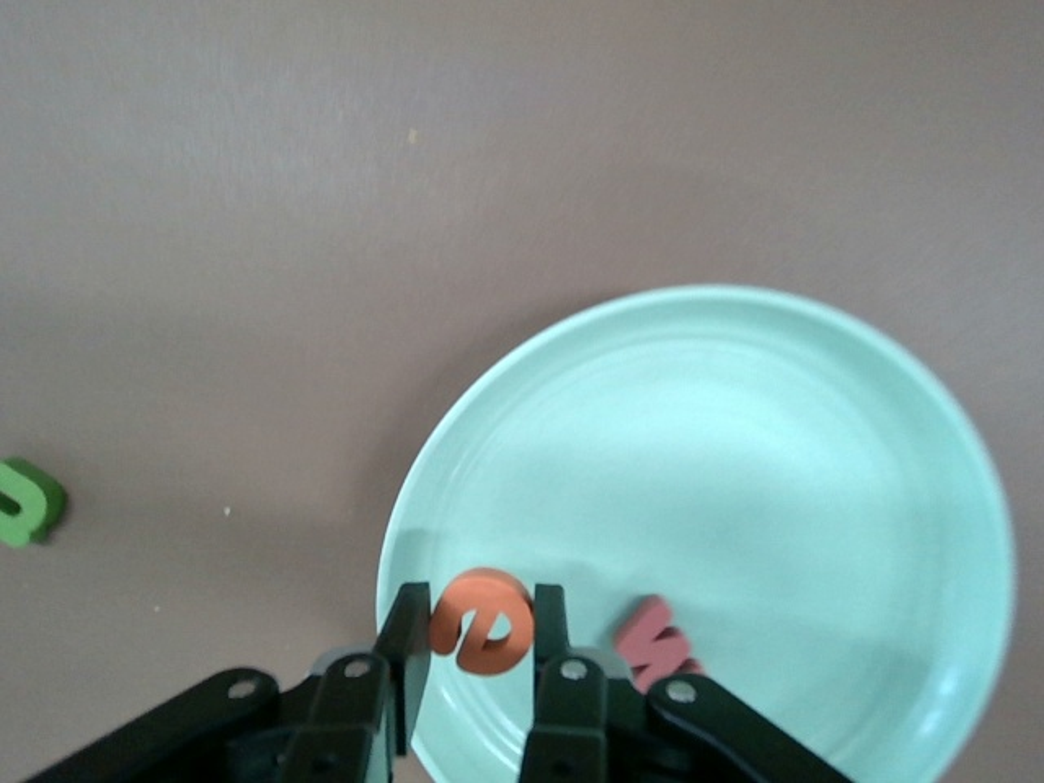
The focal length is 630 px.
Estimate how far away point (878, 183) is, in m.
0.206
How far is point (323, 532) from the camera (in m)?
0.215
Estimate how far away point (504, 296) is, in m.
0.208
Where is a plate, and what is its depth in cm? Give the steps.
Location: (734, 452)
Endpoints: (451, 411), (1012, 601)
Apparent size = sqrt((1012 - 451)^2 + (601 - 411)^2) = 592 px
True size: about 18.6 cm
Depth = focal length * true size / apparent size = 630 * 18.6 / 592 = 19.8 cm
